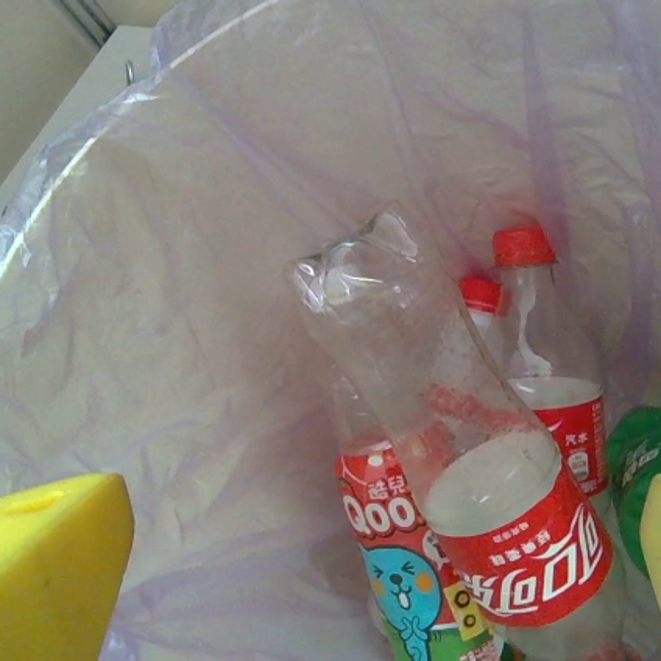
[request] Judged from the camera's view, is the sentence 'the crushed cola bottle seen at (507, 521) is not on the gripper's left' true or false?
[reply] True.
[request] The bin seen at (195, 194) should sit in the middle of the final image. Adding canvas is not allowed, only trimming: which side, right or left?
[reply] Right.
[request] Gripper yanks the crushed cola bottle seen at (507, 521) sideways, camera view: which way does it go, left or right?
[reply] Left.
